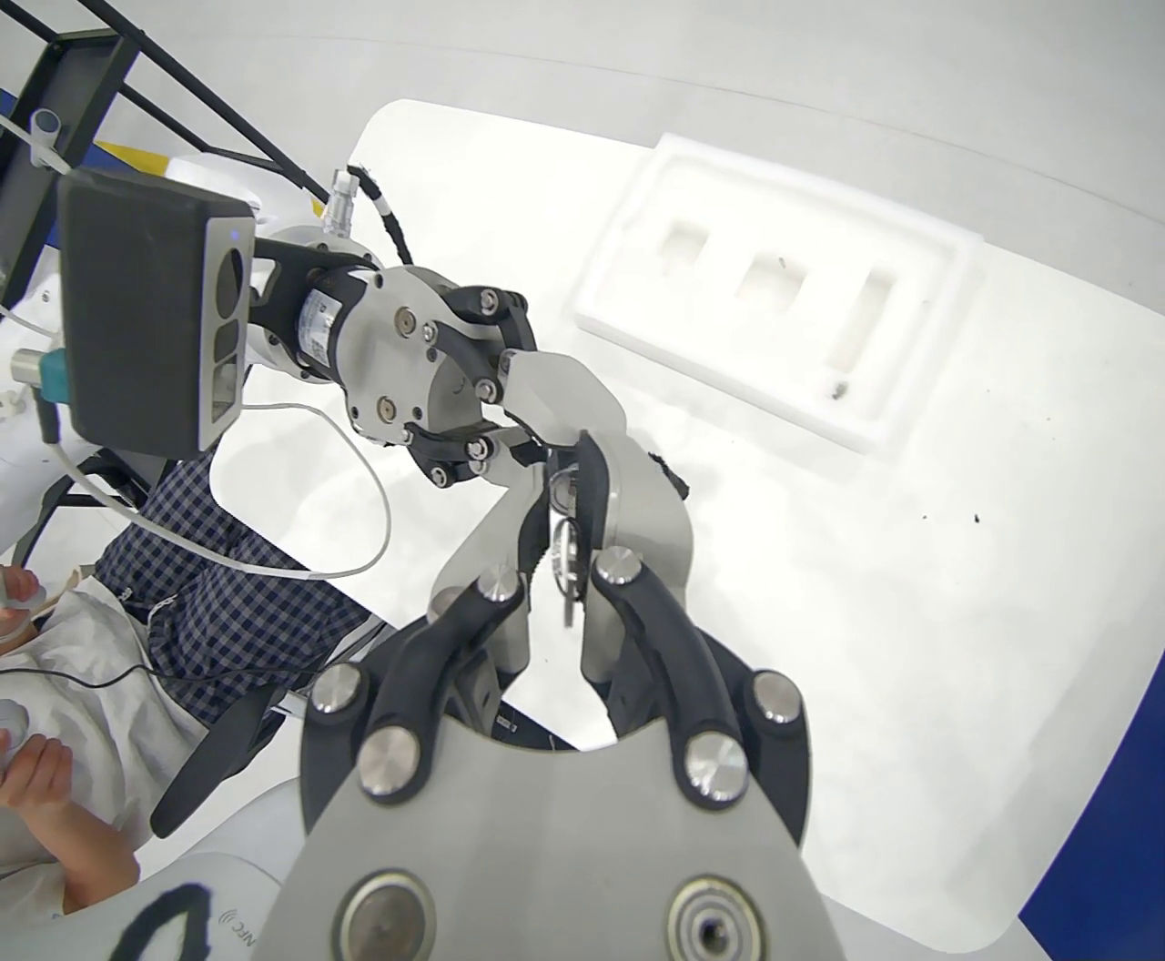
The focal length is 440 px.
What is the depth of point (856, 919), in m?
0.345
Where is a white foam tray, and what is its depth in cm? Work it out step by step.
Position in the image: (803, 295)
Edges: (617, 209), (937, 352)
Size in pixels = √((937 − 617)² + (352 − 209)²) = 350 px
Actual size ≈ 32.0 cm
Distance = focal length × actual size / size in pixels = 440 × 32.0 / 350 = 40.2 cm
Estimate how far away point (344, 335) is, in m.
0.187
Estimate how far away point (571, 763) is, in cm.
5.9
